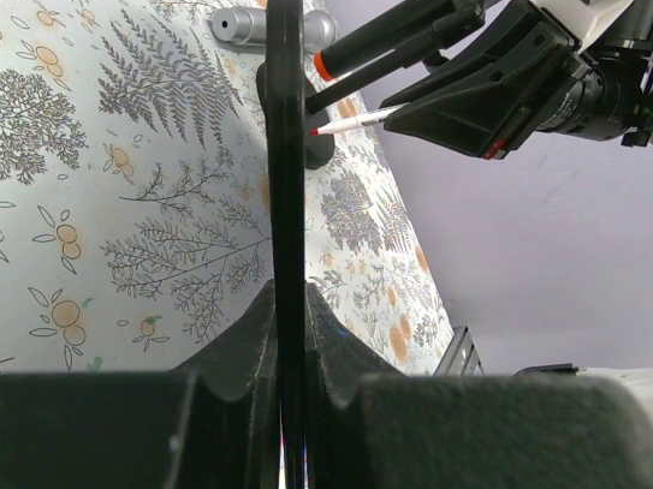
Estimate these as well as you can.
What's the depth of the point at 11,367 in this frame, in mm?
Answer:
About 166mm
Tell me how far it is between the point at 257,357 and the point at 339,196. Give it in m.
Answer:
About 0.424m
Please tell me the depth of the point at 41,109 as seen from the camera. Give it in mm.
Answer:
About 212mm
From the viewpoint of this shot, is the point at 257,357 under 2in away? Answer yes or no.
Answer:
No
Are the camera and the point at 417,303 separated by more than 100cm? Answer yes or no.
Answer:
No
